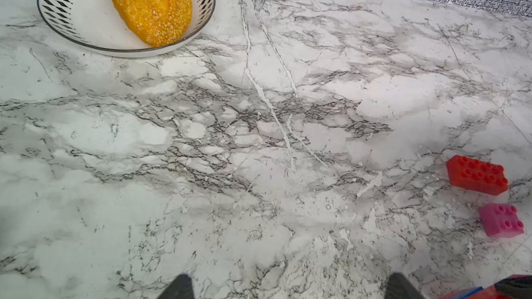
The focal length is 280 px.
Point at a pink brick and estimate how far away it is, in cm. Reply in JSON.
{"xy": [503, 224], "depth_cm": 29.7}
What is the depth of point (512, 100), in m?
0.441
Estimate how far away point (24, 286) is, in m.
0.215
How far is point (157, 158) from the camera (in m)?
0.287
